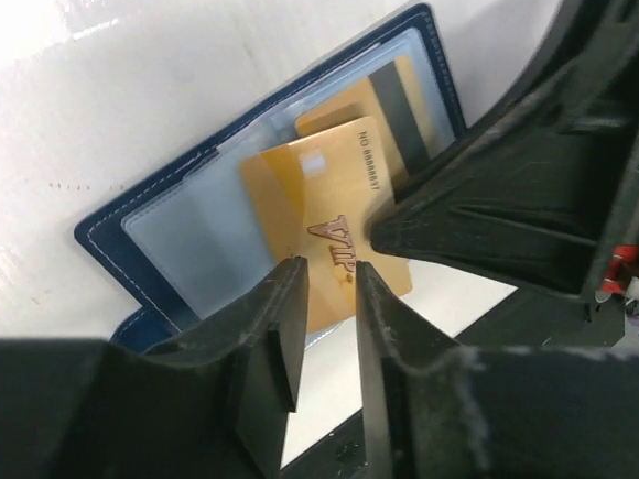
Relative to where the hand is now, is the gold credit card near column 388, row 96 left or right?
Right

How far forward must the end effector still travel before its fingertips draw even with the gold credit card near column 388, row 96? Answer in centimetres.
7.1 cm

